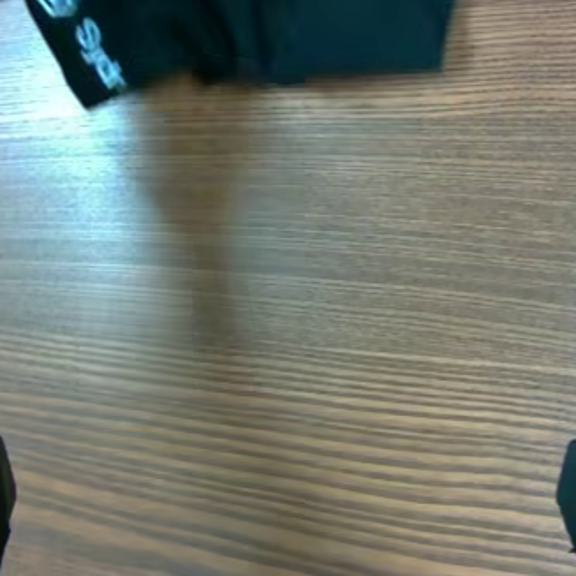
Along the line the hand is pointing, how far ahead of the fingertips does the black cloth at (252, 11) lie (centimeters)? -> 24.3
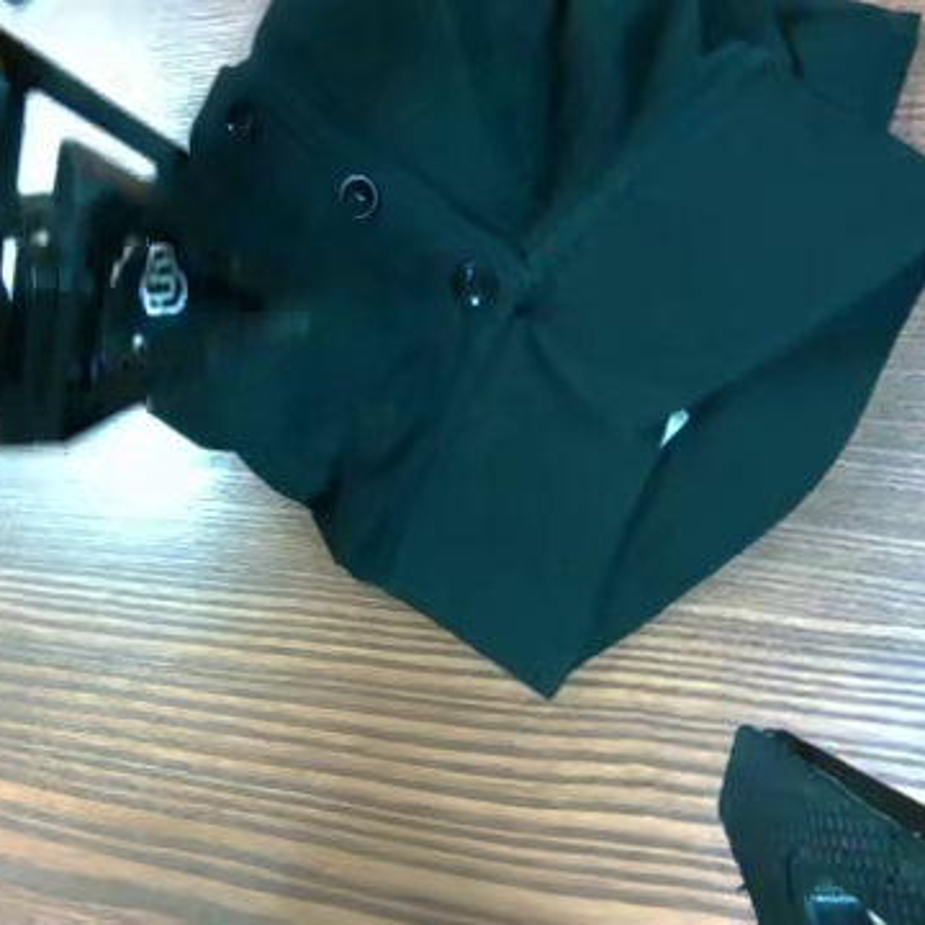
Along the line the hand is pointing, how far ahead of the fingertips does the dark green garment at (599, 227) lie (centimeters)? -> 19.4
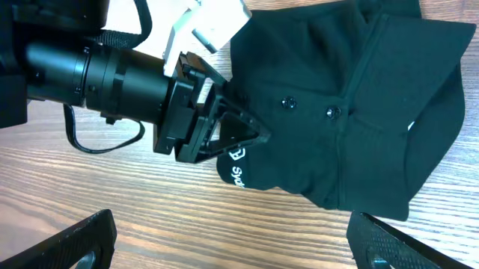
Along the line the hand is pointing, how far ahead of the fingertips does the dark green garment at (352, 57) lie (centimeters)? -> 18.8
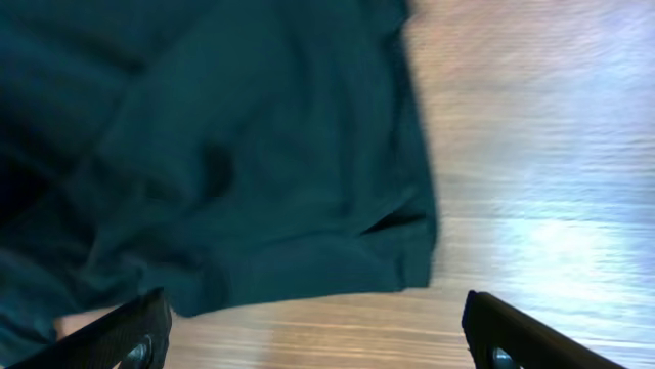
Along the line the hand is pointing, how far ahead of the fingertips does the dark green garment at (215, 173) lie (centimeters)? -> 12.2
